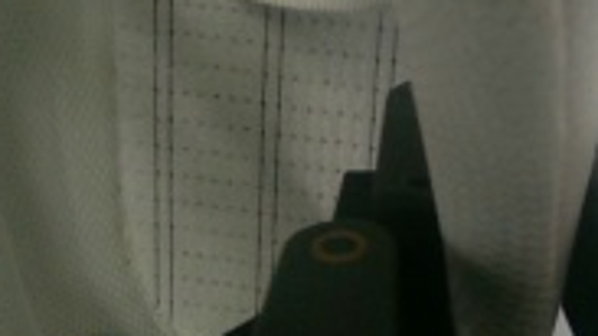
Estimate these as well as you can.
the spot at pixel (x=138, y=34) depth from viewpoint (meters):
0.151
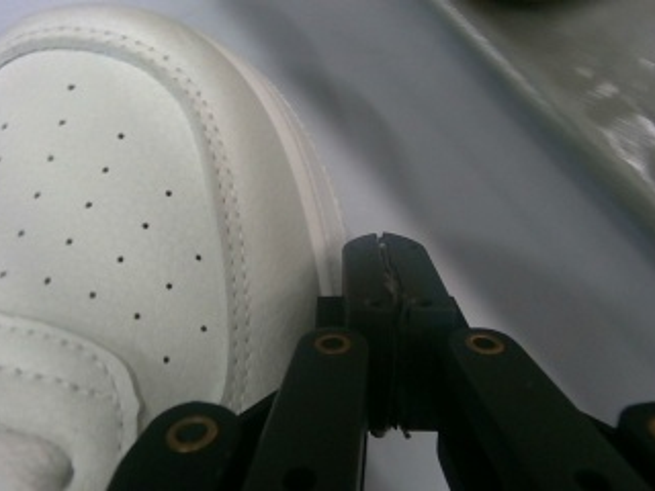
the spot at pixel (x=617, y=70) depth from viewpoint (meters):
0.124
